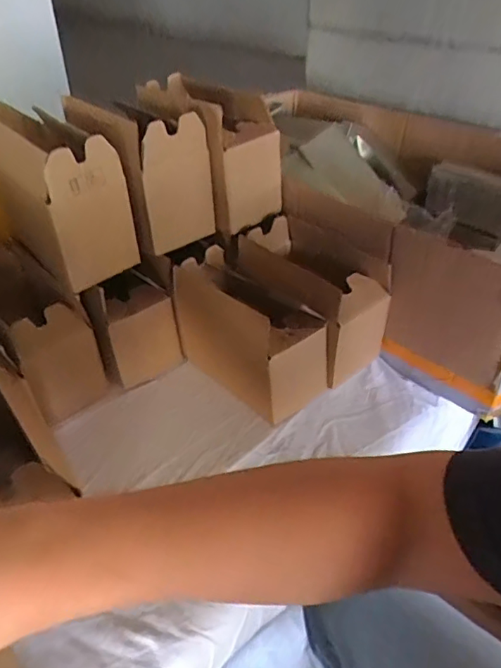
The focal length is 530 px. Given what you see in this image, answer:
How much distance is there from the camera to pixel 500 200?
2.650ft

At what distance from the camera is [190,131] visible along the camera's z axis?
60.8cm

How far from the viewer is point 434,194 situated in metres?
0.87

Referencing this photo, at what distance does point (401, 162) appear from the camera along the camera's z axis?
1.14m

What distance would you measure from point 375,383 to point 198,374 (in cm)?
23.7

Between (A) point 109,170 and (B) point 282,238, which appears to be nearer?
(A) point 109,170

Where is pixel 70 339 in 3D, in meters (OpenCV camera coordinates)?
(-0.219, 0.006, 0.642)

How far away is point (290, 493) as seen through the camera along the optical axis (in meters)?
0.28

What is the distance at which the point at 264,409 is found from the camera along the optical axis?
0.63 metres

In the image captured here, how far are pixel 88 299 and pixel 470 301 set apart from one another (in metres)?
0.51

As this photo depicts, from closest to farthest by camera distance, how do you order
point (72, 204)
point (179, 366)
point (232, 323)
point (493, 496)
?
point (493, 496) → point (72, 204) → point (232, 323) → point (179, 366)

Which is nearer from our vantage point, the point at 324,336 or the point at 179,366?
the point at 324,336

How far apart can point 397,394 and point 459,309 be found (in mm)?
169

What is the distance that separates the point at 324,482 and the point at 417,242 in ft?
1.36

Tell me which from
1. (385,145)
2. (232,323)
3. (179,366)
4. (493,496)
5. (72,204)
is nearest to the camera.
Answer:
(493,496)

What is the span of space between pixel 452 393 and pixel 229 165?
0.44 m

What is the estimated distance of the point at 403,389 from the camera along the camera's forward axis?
2.320 feet

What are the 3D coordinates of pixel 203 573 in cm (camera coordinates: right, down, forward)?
(-2.3, 11.7, 25.8)

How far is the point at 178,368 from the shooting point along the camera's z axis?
0.70 metres

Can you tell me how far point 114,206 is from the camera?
58.2 centimetres

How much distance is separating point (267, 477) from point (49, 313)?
1.378 feet

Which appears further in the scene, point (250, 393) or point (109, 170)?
point (250, 393)

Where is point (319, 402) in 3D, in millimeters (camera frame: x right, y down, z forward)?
(86, 86, 658)
